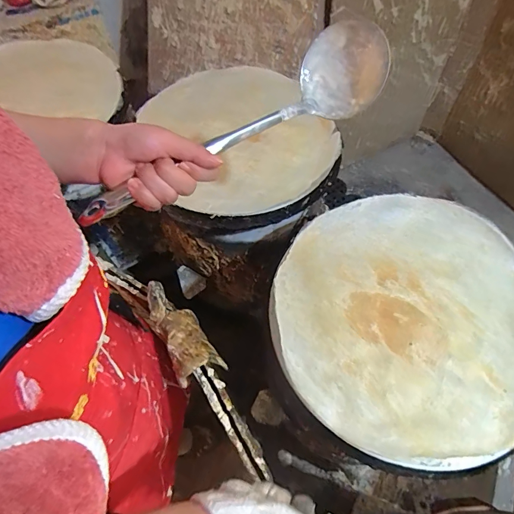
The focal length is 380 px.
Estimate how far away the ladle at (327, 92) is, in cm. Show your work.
Edge pixels: (86, 226), (365, 19)
Physical size ≈ 34.5 cm
Size in the image = sqrt((365 - 86)^2 + (226 - 19)^2) = 347 px
Depth = focal length * physical size / size in the image = 380 * 34.5 / 347 = 37.8 cm
